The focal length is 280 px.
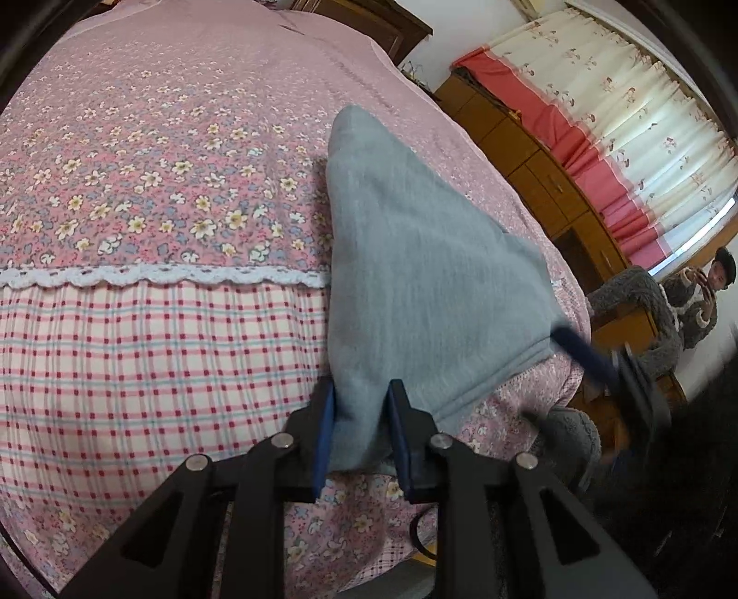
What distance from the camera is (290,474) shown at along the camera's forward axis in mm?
69

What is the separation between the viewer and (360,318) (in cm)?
12.2

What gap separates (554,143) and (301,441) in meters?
2.467

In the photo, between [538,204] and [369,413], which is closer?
[369,413]

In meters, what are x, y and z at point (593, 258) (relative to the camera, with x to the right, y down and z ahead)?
(1.535, -0.350, 1.329)

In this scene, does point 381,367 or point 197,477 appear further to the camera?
point 381,367

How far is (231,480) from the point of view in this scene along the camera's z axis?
0.063 m

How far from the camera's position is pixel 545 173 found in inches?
59.38

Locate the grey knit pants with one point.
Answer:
(415,257)

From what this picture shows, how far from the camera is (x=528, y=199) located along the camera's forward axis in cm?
163.5

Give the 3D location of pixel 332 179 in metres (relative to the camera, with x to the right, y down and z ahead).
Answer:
(-0.014, -0.077, 0.149)

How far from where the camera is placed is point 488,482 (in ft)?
0.211

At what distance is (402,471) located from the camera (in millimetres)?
74

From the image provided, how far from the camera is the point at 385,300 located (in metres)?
0.130

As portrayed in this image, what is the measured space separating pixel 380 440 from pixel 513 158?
2.304 m

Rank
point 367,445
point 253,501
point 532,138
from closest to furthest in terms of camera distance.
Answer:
1. point 253,501
2. point 367,445
3. point 532,138

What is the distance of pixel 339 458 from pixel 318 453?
0.033 metres

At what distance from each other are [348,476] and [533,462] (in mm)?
80
